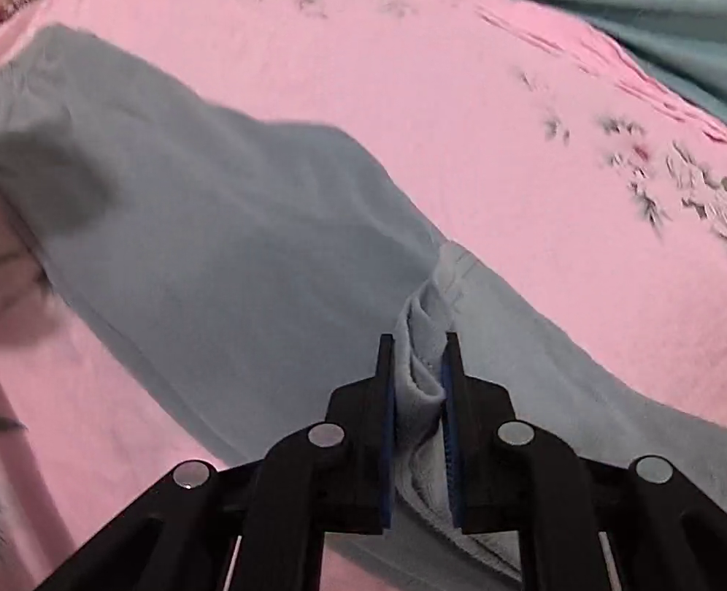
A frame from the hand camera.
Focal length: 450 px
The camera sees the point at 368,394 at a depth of 0.094 metres.
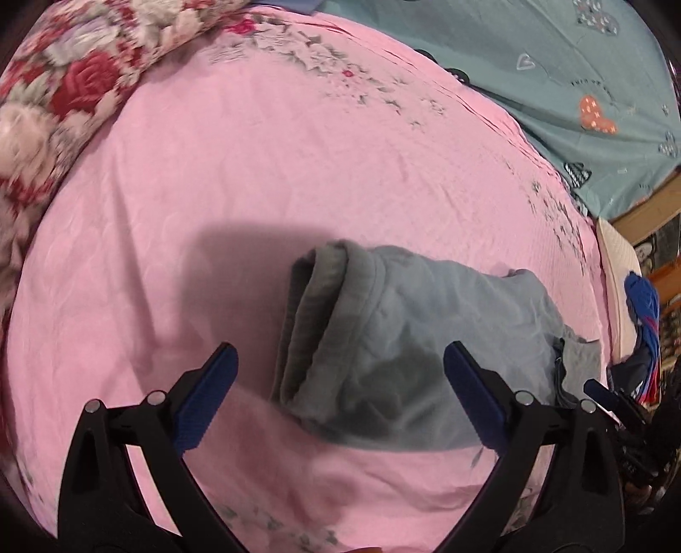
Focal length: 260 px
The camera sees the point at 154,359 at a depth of 0.116 metres.
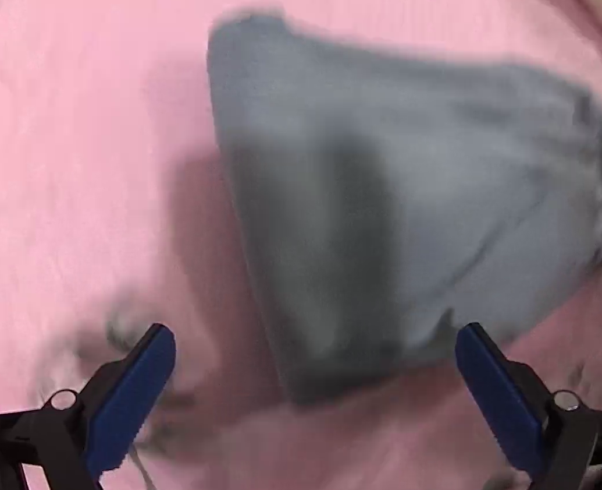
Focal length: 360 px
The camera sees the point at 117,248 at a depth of 0.155 metres.
